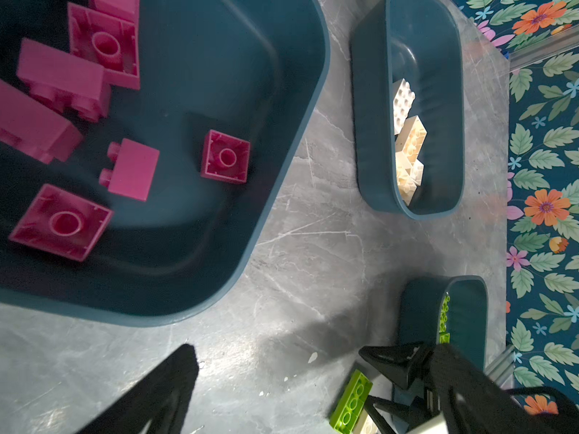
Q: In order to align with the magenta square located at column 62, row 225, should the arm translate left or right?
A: left
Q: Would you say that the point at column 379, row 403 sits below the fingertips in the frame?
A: yes
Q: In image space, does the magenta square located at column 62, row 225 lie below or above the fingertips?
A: above
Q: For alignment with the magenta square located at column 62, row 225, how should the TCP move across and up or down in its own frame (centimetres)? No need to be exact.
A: left: 15; up: 2
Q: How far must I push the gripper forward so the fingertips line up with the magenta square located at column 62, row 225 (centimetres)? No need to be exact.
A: 7
